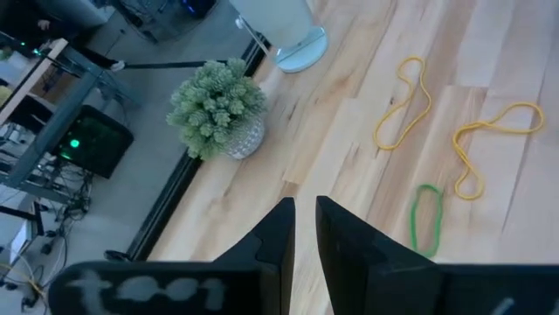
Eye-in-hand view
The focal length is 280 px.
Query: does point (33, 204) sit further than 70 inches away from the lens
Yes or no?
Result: Yes.
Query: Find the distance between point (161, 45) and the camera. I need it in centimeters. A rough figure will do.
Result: Close to 341 centimeters.
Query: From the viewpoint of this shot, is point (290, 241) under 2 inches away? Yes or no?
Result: No.
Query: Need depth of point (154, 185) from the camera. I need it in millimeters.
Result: Maybe 2084 millimeters.
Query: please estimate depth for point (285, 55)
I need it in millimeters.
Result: It's 525 millimeters away.
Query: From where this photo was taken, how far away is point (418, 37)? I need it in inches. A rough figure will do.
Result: 16 inches from the camera.
